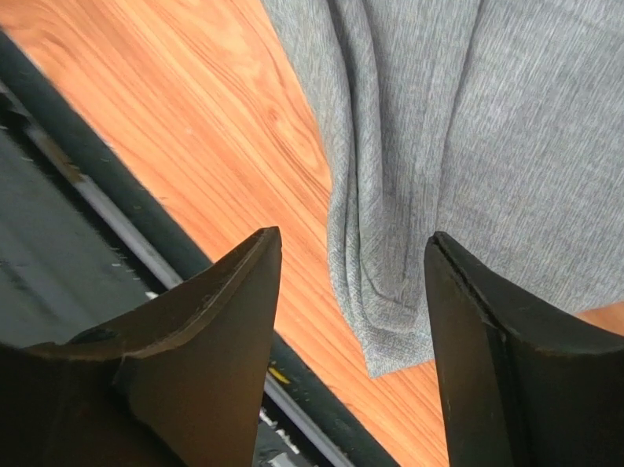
Relative to where the hand is now, is the cloth located at (576, 63) left or right?
right
How far must I push the gripper forward so the fingertips line up with the cloth located at (576, 63)? Give it in centimetres. Just the number.
6.1
